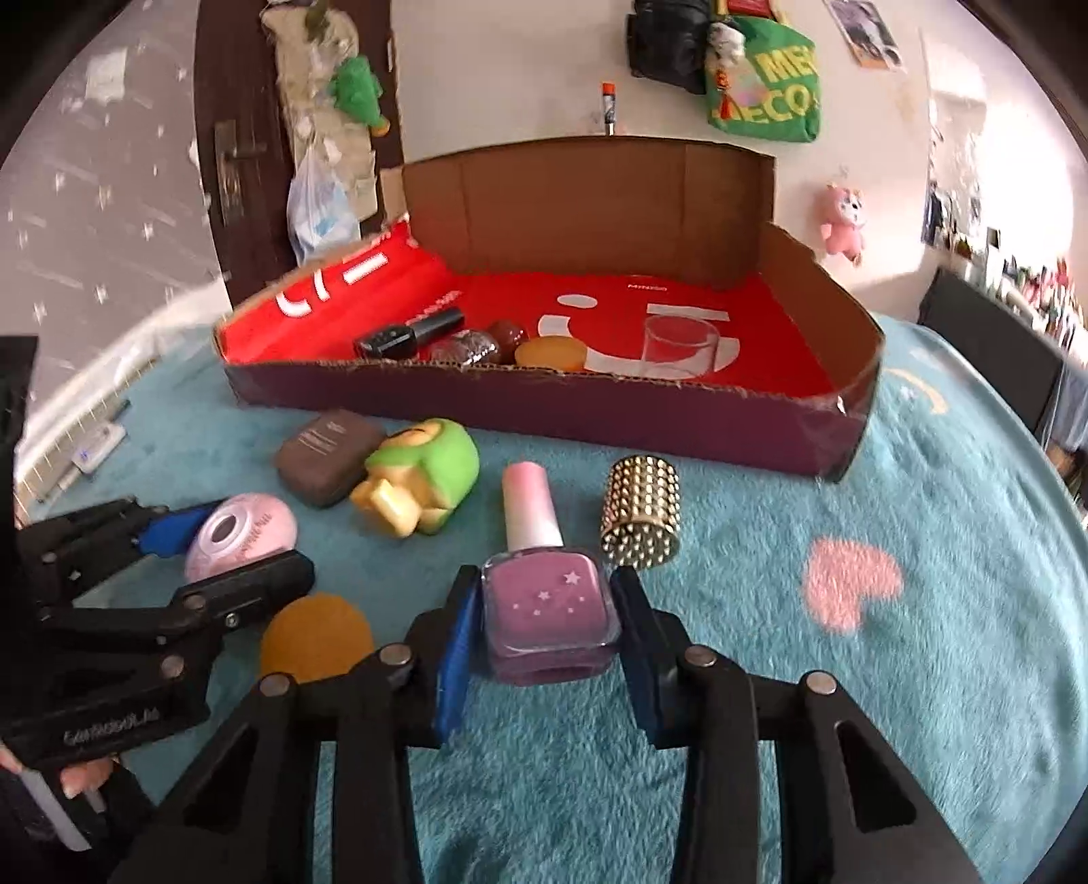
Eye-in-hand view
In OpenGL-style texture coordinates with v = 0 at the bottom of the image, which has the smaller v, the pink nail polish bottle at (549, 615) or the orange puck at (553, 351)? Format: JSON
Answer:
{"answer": "the pink nail polish bottle"}
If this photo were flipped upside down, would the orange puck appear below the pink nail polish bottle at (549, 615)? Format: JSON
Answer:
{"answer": "yes"}
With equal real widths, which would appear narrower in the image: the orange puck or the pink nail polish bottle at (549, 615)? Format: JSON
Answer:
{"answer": "the orange puck"}
